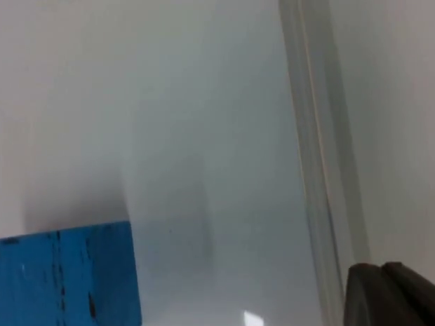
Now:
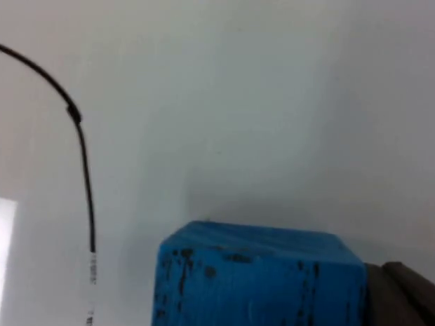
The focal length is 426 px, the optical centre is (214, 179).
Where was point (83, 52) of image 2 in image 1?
out of view
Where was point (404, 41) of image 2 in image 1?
[91, 83]
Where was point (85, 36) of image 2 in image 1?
out of view
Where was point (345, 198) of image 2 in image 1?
[80, 196]
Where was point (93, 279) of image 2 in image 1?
out of view
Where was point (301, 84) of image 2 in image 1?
[34, 128]
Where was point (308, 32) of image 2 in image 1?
[30, 93]
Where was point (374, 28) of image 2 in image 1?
[71, 80]
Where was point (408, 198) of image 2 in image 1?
[119, 184]
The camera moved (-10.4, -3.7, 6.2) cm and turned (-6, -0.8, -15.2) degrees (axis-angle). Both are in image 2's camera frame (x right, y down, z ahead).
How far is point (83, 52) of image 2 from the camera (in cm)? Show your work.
Same point in image 1: out of view, so can't triangulate
Depth ≈ 15.9 cm
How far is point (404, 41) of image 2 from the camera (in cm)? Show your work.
Same point in image 1: (91, 83)
Lens distortion: small
Without the rotation = (91, 83) rotated by (6, 0.8, 15.2) degrees = (130, 6)
Disparity in x = 130 - 404 = -274 px
Pixels from centre = 130 - 214 = -84 px
Depth = (focal length × move right - pixels from centre × move ahead) / disparity = (426 × (-10.4) - (-84) × 6.2) / (-274) = (-4430.4 - (-520.8)) / (-274) = -3909.6 / (-274) = 14.3 cm
